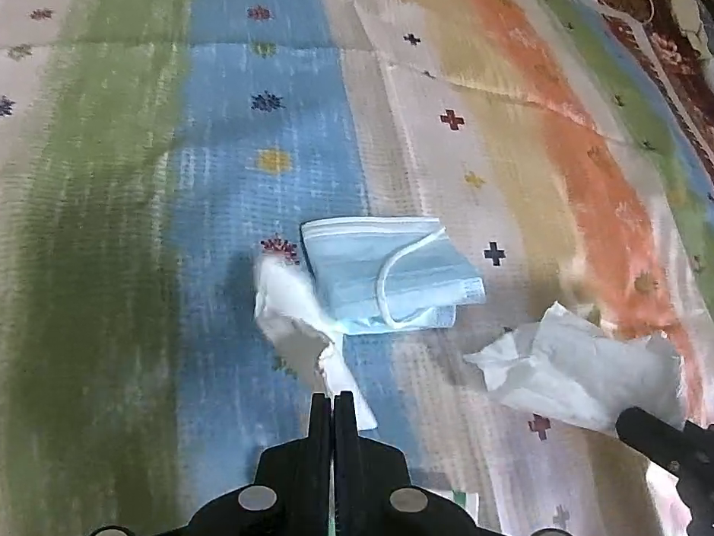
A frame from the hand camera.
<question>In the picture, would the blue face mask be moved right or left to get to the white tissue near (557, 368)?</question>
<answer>right</answer>
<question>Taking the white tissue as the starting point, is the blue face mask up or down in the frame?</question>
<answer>up</answer>
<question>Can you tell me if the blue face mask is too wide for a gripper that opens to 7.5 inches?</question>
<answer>no</answer>
